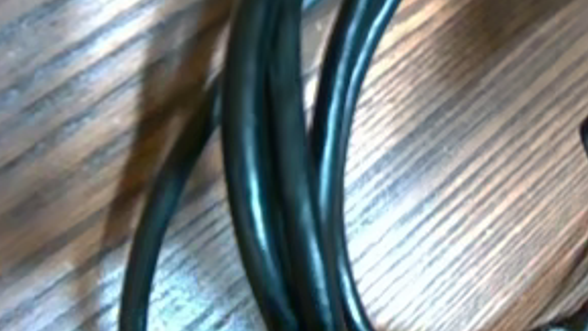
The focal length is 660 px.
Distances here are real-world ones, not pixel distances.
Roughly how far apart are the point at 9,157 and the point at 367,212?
6.3cm

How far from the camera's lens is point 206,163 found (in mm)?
115

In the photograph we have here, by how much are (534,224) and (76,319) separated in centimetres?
10.5

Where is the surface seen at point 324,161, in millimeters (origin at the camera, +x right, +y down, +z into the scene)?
(5, -1, 110)

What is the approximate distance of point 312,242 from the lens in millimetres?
96

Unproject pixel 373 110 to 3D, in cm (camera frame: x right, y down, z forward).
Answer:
(1.5, -1.1, 12.7)

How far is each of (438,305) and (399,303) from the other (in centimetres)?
1.2

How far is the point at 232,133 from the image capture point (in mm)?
94

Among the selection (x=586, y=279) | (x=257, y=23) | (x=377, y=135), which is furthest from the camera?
(x=586, y=279)

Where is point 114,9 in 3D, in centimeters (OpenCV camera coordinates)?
(-2.5, -2.3, 10.1)

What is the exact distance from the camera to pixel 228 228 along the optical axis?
0.121 metres

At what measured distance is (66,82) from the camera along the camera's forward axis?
102 mm

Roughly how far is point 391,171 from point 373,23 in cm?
3.5

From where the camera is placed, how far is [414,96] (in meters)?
0.130

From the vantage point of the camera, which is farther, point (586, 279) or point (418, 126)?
point (586, 279)

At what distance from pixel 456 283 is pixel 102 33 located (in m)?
0.095

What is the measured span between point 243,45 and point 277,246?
29mm

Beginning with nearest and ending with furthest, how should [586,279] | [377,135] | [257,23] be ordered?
[257,23] → [377,135] → [586,279]

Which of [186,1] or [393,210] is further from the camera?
[393,210]

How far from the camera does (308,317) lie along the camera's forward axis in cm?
9.8

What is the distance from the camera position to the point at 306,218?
0.095 m

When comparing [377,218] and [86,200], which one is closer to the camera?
[86,200]

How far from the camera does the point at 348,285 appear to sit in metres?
0.125
